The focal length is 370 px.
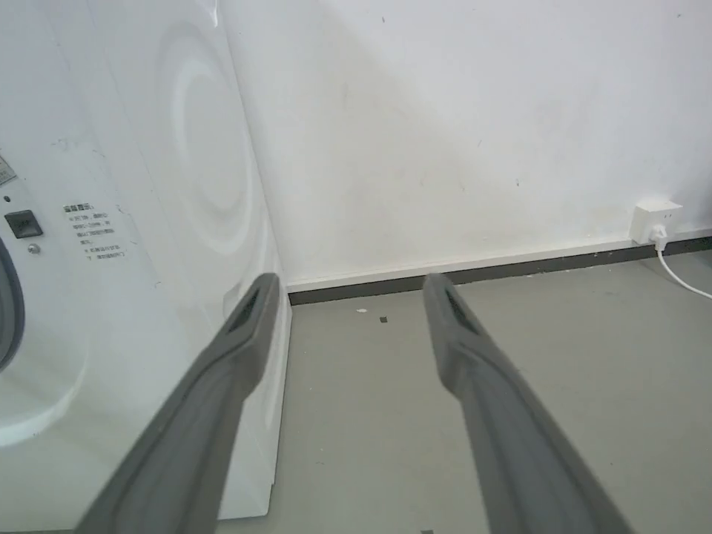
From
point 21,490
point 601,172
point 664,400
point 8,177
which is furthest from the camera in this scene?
point 601,172

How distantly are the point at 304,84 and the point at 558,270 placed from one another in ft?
2.535

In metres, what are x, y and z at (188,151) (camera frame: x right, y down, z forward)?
(-0.185, -0.128, 0.394)

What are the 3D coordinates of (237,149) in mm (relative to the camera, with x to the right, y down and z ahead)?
(-201, -199, 607)

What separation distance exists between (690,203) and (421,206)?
2.248ft

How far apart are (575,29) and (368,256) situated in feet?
2.016

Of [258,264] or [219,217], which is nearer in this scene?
[219,217]

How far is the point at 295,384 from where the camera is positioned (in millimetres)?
738

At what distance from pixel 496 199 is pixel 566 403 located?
449 mm

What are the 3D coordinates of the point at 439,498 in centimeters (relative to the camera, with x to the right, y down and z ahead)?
(12.1, 33.8, 53.1)

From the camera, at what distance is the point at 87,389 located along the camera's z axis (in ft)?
1.152

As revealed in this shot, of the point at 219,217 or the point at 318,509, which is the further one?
the point at 318,509

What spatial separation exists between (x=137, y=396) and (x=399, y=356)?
0.522m

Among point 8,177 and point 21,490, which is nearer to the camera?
point 8,177

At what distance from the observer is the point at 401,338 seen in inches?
32.28

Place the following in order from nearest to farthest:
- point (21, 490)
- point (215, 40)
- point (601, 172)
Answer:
point (21, 490) → point (215, 40) → point (601, 172)

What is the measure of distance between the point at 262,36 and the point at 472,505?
0.838 m

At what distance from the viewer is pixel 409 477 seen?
562mm

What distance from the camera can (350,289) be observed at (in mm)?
940

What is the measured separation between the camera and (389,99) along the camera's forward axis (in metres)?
0.724

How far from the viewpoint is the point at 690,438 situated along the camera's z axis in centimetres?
56.1

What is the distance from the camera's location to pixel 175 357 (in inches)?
13.32

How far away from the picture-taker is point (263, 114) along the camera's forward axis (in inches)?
28.26
